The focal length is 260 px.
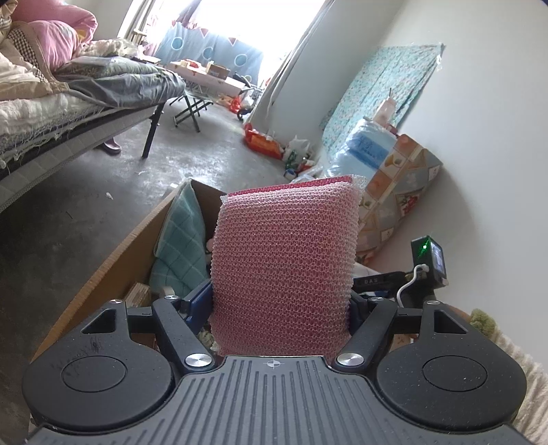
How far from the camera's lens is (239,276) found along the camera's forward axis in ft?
0.386

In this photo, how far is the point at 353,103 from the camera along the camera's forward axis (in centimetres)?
181.0

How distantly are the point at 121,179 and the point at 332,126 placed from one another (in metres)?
1.695

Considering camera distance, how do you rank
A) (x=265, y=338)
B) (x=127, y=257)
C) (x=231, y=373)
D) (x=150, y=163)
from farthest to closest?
(x=150, y=163), (x=127, y=257), (x=265, y=338), (x=231, y=373)

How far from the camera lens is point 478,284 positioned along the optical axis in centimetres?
51.2

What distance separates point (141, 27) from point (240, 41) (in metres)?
1.425

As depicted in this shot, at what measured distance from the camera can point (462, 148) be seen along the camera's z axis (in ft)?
2.340

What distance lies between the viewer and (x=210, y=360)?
0.061 metres

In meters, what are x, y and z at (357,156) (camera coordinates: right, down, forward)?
(0.343, -0.290, 1.010)

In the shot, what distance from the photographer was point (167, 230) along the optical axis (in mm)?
327

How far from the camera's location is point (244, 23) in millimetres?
2678

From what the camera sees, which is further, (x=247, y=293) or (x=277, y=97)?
(x=277, y=97)

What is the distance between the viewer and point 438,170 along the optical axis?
735 mm

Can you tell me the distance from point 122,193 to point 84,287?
1002 mm

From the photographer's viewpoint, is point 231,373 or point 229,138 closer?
point 231,373

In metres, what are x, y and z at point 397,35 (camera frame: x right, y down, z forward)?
(1.013, -1.589, 1.516)

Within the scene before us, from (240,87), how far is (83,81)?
2.007m

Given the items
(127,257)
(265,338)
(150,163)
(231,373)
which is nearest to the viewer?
(231,373)

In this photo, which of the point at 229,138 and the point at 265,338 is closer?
the point at 265,338

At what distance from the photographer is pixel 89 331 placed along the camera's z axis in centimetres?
6.8

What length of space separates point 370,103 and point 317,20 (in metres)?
1.176

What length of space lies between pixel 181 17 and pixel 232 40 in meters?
0.832

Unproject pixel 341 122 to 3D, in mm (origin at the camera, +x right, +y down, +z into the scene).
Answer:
(529, -831, 1899)
